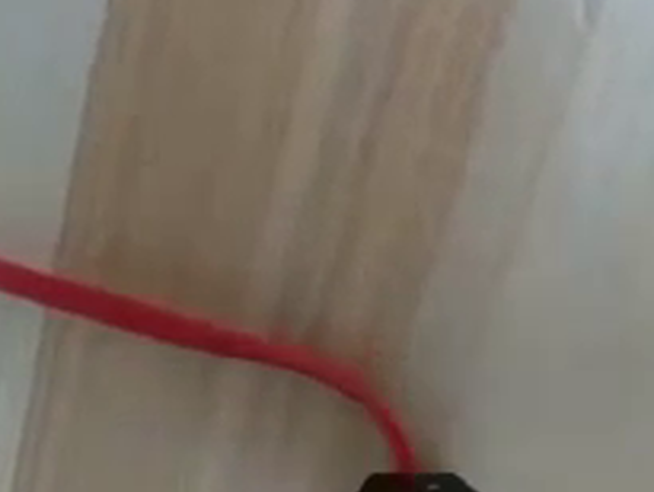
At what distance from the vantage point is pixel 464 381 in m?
0.10

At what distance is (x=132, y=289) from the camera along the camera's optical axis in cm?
10.2

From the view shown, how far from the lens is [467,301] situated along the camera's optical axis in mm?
103

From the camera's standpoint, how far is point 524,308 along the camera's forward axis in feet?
0.34

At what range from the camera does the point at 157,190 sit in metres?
0.10

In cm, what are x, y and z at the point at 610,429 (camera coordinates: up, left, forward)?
(-1.9, -2.9, 10.7)

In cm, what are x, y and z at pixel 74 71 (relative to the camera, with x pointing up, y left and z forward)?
(1.6, 2.3, 9.6)

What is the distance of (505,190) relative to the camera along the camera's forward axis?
3.92 inches

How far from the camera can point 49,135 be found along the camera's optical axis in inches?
3.84

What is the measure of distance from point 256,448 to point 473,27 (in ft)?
0.15

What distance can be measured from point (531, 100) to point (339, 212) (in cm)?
2.0

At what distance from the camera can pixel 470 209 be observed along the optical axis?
0.328ft

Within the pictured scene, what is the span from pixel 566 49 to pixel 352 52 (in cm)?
1.9

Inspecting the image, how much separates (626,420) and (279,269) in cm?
3.9

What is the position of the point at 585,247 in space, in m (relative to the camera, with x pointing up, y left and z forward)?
(0.000, -0.025, 0.101)

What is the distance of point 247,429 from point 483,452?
25 millimetres

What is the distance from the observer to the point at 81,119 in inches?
3.82
